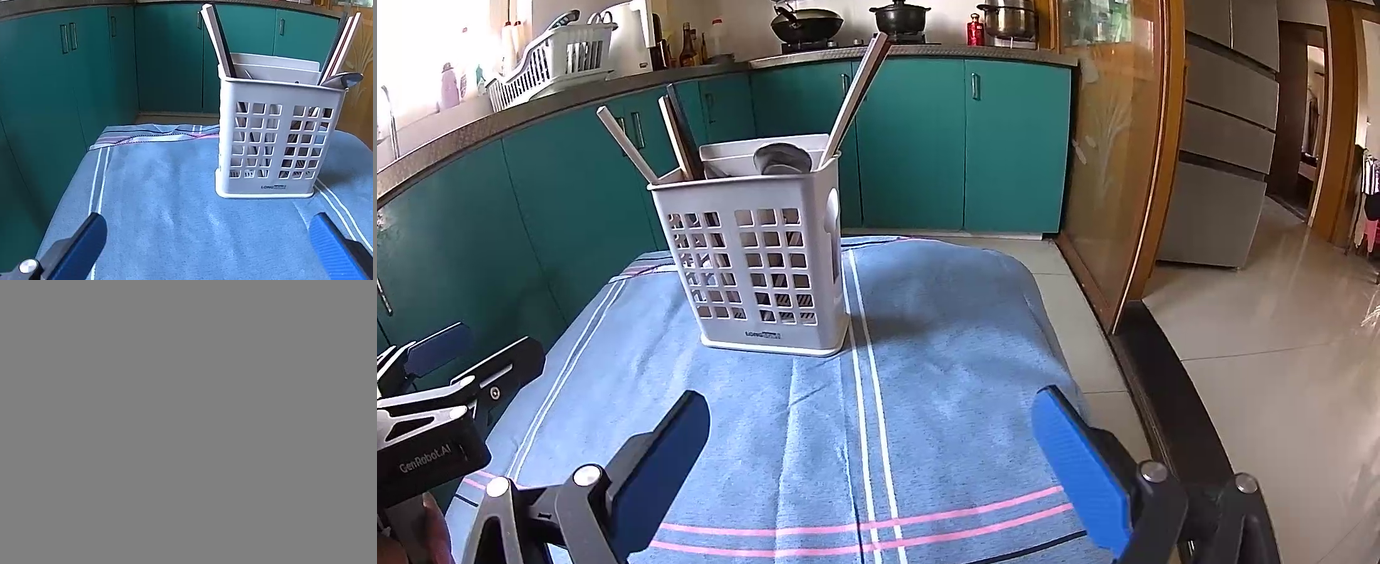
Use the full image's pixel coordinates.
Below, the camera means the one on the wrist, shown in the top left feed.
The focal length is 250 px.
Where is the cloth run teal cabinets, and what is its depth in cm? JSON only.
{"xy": [44, 80], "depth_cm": 60.5}
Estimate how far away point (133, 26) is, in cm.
130.0
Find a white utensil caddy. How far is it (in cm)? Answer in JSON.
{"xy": [278, 137], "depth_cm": 26.6}
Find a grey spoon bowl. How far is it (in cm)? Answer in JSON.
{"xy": [345, 79], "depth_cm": 23.7}
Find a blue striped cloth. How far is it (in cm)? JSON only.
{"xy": [207, 250], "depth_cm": 24.4}
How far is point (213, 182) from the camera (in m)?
0.340
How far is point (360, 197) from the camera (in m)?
0.307
